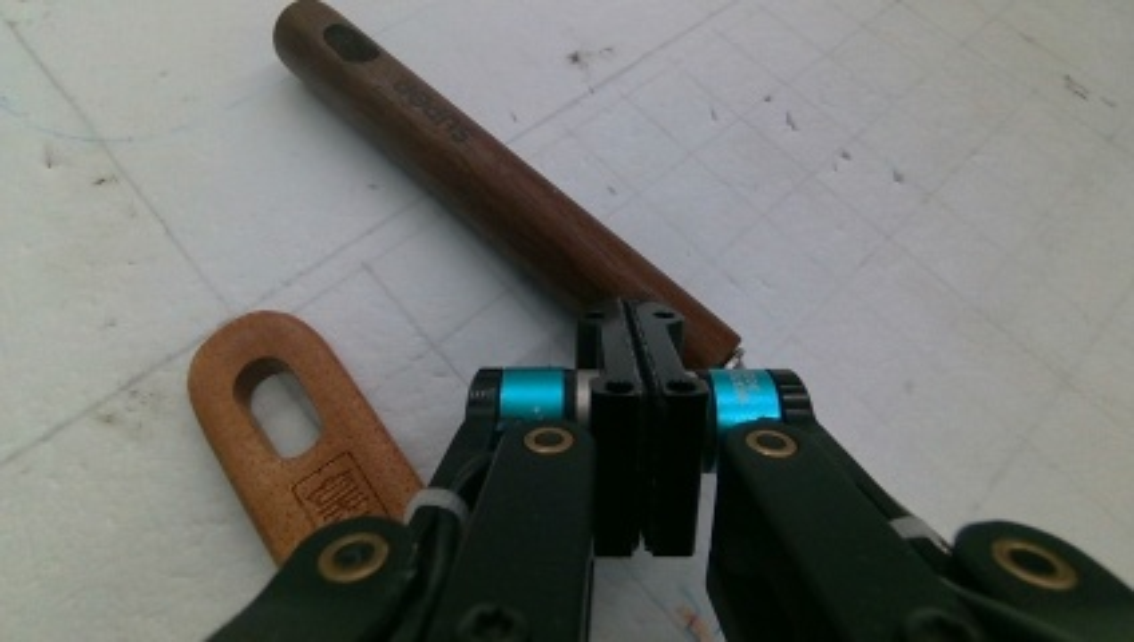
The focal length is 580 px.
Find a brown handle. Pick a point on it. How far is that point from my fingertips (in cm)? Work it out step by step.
Where the fingertips would meet: at (619, 353), depth ≈ 11.2 cm
Brown handle: at (485, 183), depth ≈ 11.7 cm
Forward = object depth − fingertip depth = 11.7 − 11.2 = 0.5 cm
Right of the fingertips ≈ -2.7 cm
Down from the fingertips ≈ -3.4 cm
Straight-line distance = √(forward² + right² + down²) = √(0.5² + (-2.7)² + (-3.4)²) = 4.4 cm
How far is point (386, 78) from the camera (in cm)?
12.5
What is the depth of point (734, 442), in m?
0.07
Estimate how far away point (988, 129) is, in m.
0.16
